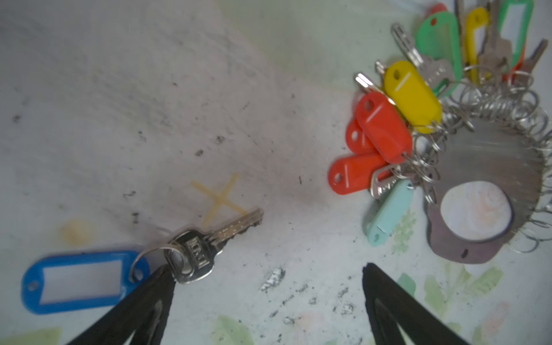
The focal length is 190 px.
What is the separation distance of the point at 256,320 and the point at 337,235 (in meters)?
0.07

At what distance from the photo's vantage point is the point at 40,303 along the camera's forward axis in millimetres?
87

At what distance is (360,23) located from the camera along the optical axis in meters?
0.11

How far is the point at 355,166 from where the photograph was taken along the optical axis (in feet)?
0.40

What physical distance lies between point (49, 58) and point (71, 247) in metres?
0.07

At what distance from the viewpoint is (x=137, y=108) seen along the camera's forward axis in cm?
8.5

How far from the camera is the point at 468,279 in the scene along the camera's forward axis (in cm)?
18.6

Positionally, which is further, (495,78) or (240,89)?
(495,78)

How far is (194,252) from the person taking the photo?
4.04 inches

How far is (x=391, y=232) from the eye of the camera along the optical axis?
13.9 cm

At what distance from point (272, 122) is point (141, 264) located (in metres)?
0.09

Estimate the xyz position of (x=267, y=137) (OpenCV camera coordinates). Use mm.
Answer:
(-1, -14, 105)

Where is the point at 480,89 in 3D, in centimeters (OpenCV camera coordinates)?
(15.6, -5.2, 14.3)

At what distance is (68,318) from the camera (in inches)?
3.59

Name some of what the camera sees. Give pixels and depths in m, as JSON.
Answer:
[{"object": "blue tag", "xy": [80, 280], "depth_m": 0.090}, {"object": "loose key", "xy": [209, 245], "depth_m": 0.105}]

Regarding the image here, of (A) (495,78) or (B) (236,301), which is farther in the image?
(A) (495,78)

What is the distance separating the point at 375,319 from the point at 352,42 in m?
0.13

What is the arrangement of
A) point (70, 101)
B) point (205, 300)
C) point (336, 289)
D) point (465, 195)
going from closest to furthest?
point (70, 101) < point (205, 300) < point (336, 289) < point (465, 195)
